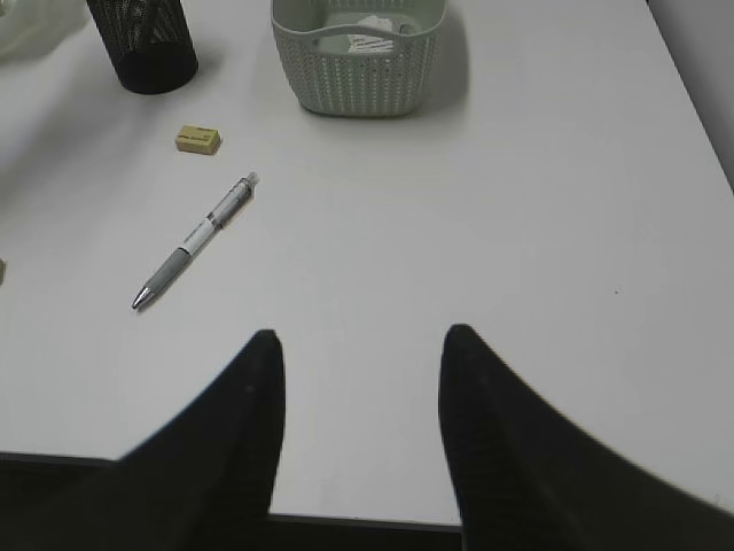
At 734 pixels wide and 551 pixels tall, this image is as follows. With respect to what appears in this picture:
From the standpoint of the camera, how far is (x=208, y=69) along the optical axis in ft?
1.865

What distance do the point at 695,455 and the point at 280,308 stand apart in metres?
0.272

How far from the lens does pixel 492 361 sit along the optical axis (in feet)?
0.335

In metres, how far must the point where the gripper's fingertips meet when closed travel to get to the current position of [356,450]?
0.232

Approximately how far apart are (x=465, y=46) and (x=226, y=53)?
246 millimetres

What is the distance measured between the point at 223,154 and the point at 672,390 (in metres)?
0.387

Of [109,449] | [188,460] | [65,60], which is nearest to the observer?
[188,460]

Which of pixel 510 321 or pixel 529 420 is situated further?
pixel 510 321

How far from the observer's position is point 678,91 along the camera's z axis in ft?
1.745

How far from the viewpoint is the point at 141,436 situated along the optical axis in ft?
1.124

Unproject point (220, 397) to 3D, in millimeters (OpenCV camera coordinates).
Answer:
(-23, 23, 89)

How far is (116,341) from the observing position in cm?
38.2

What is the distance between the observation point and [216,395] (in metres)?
0.090

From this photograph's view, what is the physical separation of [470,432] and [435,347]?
0.920ft

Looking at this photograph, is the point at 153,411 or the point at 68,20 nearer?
the point at 153,411

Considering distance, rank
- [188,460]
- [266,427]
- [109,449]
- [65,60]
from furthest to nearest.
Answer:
[65,60] > [109,449] > [266,427] > [188,460]

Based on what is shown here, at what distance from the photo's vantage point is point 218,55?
1.909ft

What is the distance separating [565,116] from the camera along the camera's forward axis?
0.514 m

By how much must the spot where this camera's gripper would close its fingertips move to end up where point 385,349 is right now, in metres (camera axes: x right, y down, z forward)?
(0.012, 0.038, 0.252)

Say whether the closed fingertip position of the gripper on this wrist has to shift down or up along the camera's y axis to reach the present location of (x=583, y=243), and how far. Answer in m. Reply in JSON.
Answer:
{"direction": "up", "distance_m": 0.033}

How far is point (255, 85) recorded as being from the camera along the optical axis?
0.552 meters

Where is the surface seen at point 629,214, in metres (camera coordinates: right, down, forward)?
(0.203, -0.031, 0.442)

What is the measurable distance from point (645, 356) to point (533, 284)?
0.084m

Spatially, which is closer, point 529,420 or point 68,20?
point 529,420

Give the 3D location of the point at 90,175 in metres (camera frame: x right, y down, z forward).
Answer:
(-0.236, -0.067, 0.478)

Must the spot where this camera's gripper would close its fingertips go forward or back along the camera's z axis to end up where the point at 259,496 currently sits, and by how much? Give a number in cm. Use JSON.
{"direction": "back", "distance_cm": 2.3}

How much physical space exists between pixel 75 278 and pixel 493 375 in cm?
39.6
